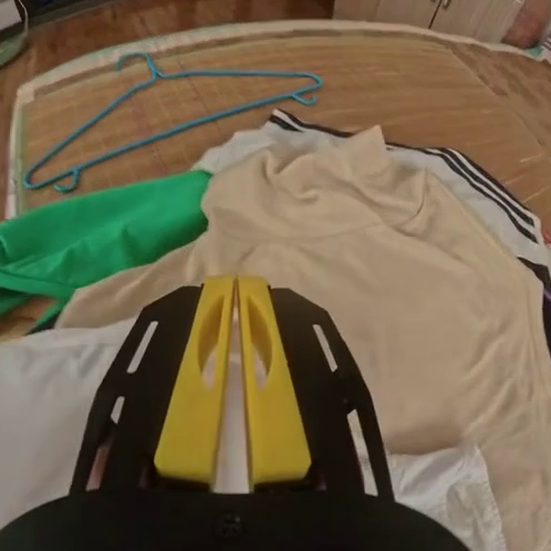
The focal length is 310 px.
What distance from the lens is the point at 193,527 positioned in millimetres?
41

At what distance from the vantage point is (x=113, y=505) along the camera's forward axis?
4.1cm

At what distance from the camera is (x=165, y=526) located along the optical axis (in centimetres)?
4.0

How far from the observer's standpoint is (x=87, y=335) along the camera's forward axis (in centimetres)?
21.8

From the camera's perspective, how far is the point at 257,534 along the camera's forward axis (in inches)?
1.64

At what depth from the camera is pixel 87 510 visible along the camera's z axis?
0.039 meters
